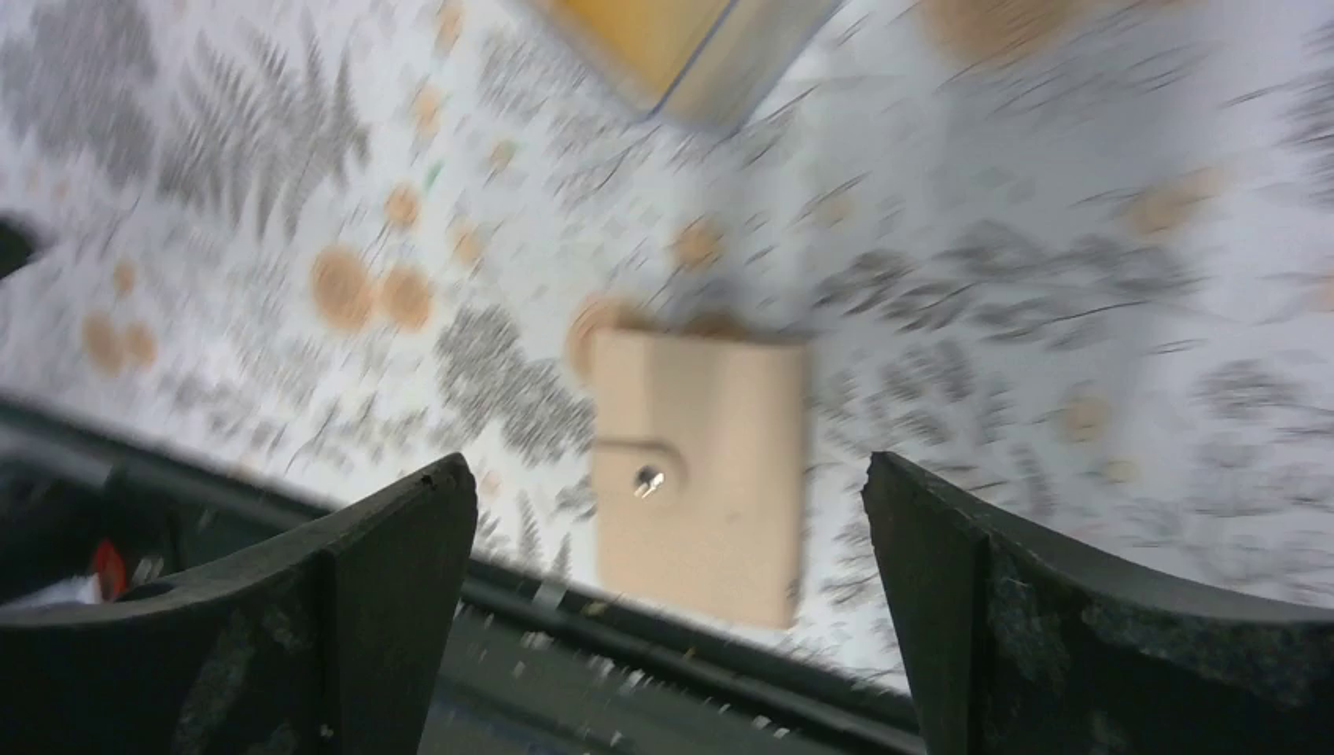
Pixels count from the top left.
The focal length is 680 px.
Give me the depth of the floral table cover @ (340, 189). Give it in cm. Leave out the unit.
30.6
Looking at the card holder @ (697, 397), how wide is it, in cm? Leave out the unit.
8.0
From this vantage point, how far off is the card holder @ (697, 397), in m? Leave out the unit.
0.241
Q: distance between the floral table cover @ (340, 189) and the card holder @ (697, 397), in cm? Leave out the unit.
19.6
